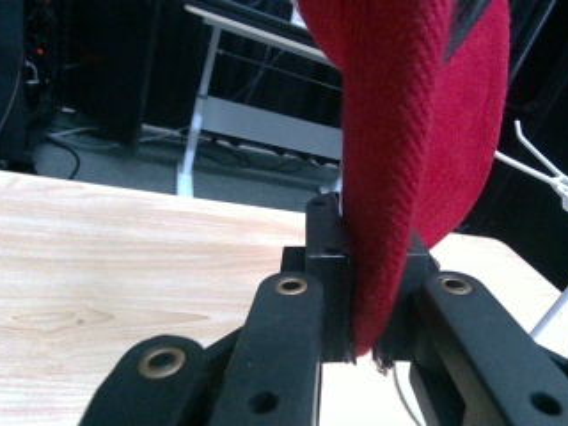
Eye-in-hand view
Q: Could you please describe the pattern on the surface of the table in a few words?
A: Light wood grain
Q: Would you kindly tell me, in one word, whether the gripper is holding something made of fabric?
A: Yes
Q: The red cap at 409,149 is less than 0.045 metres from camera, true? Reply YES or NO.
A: NO.
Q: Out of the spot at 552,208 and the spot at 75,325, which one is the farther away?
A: The spot at 552,208.
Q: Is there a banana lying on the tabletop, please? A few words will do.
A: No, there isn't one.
